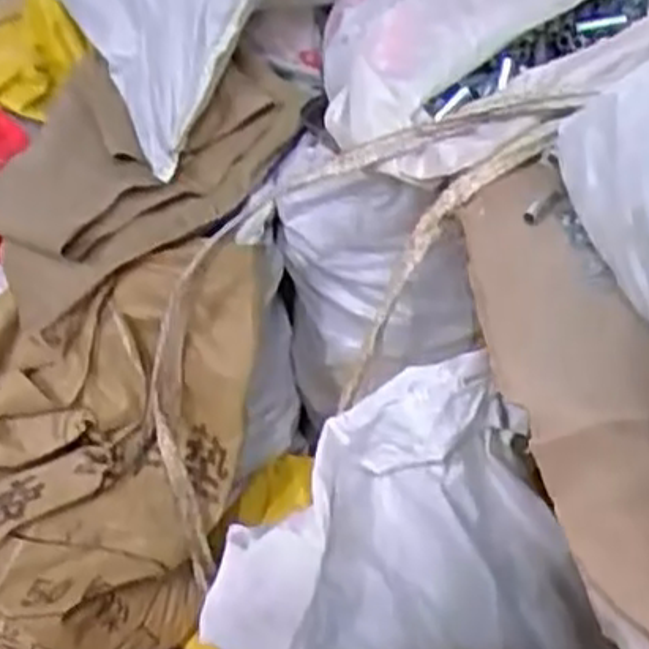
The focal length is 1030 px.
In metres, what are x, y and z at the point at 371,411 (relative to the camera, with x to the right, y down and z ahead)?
(0.035, 0.065, 0.767)

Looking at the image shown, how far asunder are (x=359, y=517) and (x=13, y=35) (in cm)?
74.1

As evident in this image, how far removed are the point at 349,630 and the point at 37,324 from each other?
423mm

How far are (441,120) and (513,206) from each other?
0.343 feet

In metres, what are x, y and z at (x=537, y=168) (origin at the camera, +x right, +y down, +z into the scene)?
(0.165, -0.121, 0.801)

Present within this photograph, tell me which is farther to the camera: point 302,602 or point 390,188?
point 390,188

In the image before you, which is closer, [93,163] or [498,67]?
[498,67]

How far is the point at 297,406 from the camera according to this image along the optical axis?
1.238 metres

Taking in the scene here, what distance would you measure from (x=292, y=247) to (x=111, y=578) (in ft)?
1.223

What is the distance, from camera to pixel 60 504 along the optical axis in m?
0.994

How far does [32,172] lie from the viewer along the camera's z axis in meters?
1.082

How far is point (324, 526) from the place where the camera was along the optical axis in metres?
0.754

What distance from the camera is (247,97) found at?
1.118 metres

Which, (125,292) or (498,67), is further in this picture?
(125,292)

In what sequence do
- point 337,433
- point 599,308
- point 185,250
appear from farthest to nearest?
1. point 185,250
2. point 337,433
3. point 599,308

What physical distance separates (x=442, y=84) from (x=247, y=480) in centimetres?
50.8

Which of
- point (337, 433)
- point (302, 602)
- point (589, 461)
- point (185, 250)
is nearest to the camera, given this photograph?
point (589, 461)

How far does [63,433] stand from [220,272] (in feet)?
0.740

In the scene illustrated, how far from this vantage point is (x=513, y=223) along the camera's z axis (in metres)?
0.747

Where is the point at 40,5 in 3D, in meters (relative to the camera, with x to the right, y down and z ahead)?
(-0.333, -0.373, 1.208)

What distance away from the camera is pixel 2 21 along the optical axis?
4.040 feet

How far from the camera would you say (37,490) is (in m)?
0.991

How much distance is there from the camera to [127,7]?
42.46 inches
